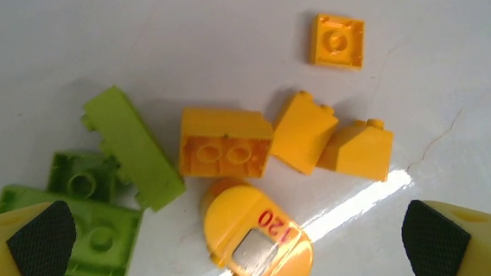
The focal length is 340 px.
Question: Suppose the yellow brick near [304, 125] slid a tiny bit right within the picture. Would its on-screen distance from the green brick near [84, 175] grow?
Answer: yes

Question: Moving the green lego near [111, 114] away from the photo's centre by pulling: which side is the puller on, left or right?
Answer: left

Question: If a detector's box for the yellow brick near [304, 125] landed squarely on the green lego near [111, 114], is the box displaced to the right or left of where it belongs?
Answer: left

Question: Which way, left or right, should a helper shove the green brick near [84, 175], as seen by the camera, so the gap between it and the gripper grows?
Answer: left

